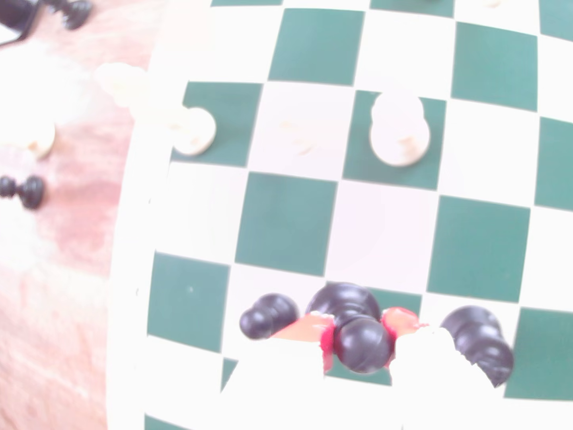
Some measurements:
I'd like to know the distance between pixel (215,284) and pixel (411,245). Give it in mm. Tell me briefly.

Roughly 78 millimeters.

What distance is pixel (411,245) from the camera at, in mm? Tell me briefly.

Depth: 176 millimeters.

Given 300 millimeters, is pixel (231,331) nearer the camera than that?

Yes.

What's the z-distance of pixel (308,240) from the camera, in mm? Tell me briefly.

186 millimeters, roughly.

how far pixel (211,179) from pixel (308,240)
Give it in mm. Answer in a sentence.

It's about 47 millimeters.

what depth is pixel (249,108) at
Give it in mm. Tell me briefly.

Roughly 197 millimeters.

How far into the scene is pixel (215,284), counting from the camera, in mm? Tell me briefly.

Roughly 193 millimeters.

Give the 3D distance separating pixel (231,331) and pixel (249,108). Give it in mm. Answer in a sentence.

It's about 90 millimeters.

